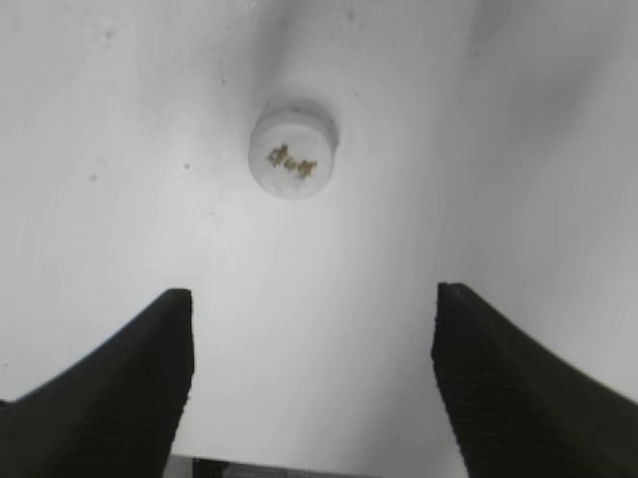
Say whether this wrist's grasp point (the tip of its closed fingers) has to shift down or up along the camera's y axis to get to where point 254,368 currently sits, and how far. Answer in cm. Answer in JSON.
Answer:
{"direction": "down", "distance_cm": 4.5}

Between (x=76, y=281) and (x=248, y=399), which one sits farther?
(x=248, y=399)

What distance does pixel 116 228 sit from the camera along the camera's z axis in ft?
0.64

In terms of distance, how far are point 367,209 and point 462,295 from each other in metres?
0.08

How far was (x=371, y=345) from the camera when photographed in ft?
0.74

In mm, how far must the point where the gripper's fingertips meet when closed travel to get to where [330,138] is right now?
72

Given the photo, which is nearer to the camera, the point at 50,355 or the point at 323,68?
the point at 323,68

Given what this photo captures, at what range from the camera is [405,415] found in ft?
0.82

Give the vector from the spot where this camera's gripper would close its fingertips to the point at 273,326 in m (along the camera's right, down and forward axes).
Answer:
(-0.020, 0.022, 0.099)

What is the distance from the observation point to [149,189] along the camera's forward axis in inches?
7.29

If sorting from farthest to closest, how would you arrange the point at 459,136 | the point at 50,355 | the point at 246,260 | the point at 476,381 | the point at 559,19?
the point at 50,355 > the point at 246,260 > the point at 459,136 > the point at 559,19 > the point at 476,381

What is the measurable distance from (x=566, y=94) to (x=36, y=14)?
0.17 m

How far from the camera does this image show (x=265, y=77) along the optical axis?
16.3 cm

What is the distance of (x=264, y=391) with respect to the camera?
0.24m

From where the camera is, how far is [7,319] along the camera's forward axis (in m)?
0.22

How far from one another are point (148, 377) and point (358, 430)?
0.19m

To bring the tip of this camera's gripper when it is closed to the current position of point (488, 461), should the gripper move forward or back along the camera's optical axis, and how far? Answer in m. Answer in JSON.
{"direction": "back", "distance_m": 0.031}

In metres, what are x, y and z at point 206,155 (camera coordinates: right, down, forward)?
(-0.042, -0.024, 0.178)

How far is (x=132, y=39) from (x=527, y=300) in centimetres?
18.5

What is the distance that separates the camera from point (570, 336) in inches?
8.83

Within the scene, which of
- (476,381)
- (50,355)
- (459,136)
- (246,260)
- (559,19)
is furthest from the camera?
(50,355)

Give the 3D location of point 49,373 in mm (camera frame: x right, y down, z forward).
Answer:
(-129, 73, 235)

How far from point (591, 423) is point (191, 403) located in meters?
0.22

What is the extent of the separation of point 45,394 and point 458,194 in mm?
151

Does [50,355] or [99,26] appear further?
[50,355]

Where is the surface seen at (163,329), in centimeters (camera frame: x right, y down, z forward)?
(-3.1, 2.2, 9.8)

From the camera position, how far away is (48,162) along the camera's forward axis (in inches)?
7.07
